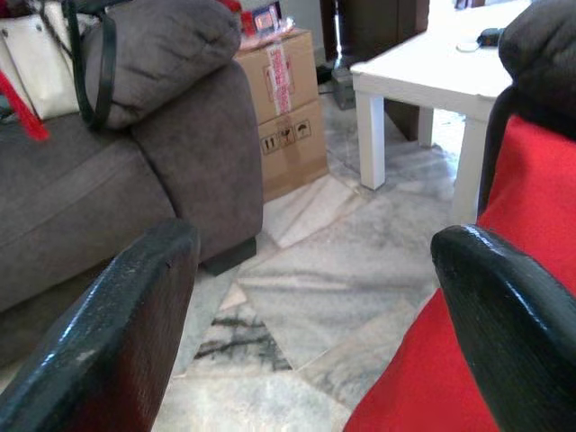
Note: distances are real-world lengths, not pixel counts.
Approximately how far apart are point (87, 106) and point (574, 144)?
0.671 meters

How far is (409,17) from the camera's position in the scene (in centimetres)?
98.1

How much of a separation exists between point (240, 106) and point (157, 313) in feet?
2.128

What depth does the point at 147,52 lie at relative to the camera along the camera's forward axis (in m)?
0.544

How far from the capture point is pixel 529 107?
1.188ft

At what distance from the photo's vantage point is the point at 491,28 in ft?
2.664

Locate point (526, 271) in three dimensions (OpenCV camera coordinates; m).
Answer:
(0.046, 0.011, 0.069)

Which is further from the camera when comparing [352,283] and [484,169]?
[352,283]

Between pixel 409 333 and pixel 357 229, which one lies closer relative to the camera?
pixel 409 333

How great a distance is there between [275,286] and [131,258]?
783mm

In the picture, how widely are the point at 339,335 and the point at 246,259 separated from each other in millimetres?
308

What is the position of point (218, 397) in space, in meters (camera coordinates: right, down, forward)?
(-0.132, 0.342, 0.670)

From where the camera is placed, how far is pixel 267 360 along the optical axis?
0.709 metres

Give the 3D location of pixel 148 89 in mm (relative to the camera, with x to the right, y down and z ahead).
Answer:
(-217, -191, 556)

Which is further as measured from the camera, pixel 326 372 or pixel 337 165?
pixel 337 165

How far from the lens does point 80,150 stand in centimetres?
59.3

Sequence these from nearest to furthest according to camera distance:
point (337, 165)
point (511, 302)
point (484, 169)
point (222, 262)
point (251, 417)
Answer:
1. point (511, 302)
2. point (484, 169)
3. point (251, 417)
4. point (222, 262)
5. point (337, 165)

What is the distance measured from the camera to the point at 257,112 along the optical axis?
3.001ft

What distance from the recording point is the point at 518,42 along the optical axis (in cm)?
34.2

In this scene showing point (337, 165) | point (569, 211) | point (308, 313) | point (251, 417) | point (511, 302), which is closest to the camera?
point (511, 302)

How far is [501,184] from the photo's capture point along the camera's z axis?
1.178 ft

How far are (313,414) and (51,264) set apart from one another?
516mm

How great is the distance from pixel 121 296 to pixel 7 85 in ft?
1.879
